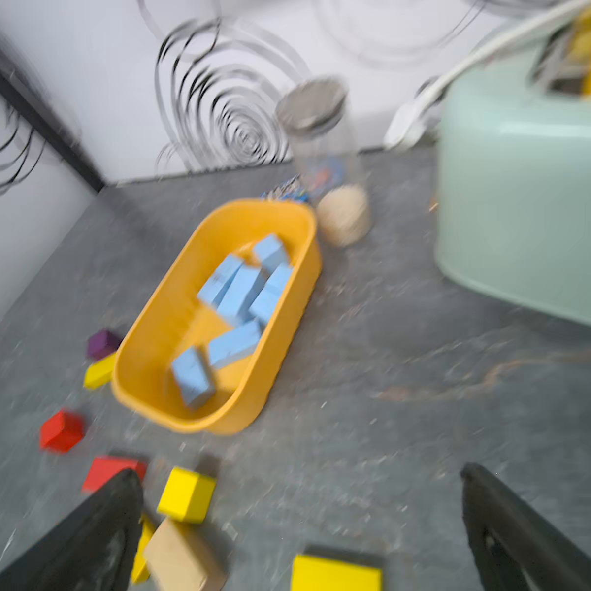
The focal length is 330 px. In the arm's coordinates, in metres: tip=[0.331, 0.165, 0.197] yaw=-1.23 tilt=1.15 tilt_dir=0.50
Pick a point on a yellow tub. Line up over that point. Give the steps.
Yellow tub: pixel (178, 323)
Spot straight below the gripper: (392, 533)
Error right in the image: about -0.220 m
Error up in the image: about 0.198 m
Image right, in the arm's axes = (cos(yaw), sin(yaw)) = (cos(-1.23), sin(-1.23)) = (0.334, -0.942)
Image up, in the arm's axes = (-sin(yaw), cos(yaw)) = (0.942, 0.334)
Move = error right * image right + error up * image up = -0.220 * (0.334, -0.942) + 0.198 * (0.942, 0.334) = (0.113, 0.273) m
New position = tip + move = (0.331, 0.165) + (0.113, 0.273) = (0.444, 0.438) m
Distance to move = sqrt(0.113^2 + 0.273^2) = 0.295 m
Lined up before the move (within 0.02 m)? 0.295 >= 0.02, so no
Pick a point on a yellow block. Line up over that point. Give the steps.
Yellow block: pixel (309, 565)
Spot straight below the gripper: (392, 533)
Error right in the image: about -0.057 m
Error up in the image: about -0.018 m
Image right, in the arm's axes = (cos(yaw), sin(yaw)) = (cos(-1.23), sin(-1.23)) = (0.334, -0.942)
Image up, in the arm's axes = (-sin(yaw), cos(yaw)) = (0.942, 0.334)
Move = error right * image right + error up * image up = -0.057 * (0.334, -0.942) + (-0.018) * (0.942, 0.334) = (-0.036, 0.048) m
New position = tip + move = (0.331, 0.165) + (-0.036, 0.048) = (0.295, 0.213) m
Distance to move = sqrt((-0.036)^2 + 0.048^2) = 0.060 m
Lined up before the move (within 0.02 m)? 0.060 >= 0.02, so no
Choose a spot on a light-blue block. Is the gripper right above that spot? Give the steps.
Light-blue block: pixel (246, 286)
Spot straight below the gripper: (392, 533)
Error right in the image: about -0.121 m
Error up in the image: about 0.215 m
Image right, in the arm's axes = (cos(yaw), sin(yaw)) = (cos(-1.23), sin(-1.23)) = (0.334, -0.942)
Image up, in the arm's axes = (-sin(yaw), cos(yaw)) = (0.942, 0.334)
Move = error right * image right + error up * image up = -0.121 * (0.334, -0.942) + 0.215 * (0.942, 0.334) = (0.162, 0.186) m
New position = tip + move = (0.331, 0.165) + (0.162, 0.186) = (0.493, 0.351) m
Distance to move = sqrt(0.162^2 + 0.186^2) = 0.247 m
Lined up (within 0.02 m)? 0.247 >= 0.02, so no
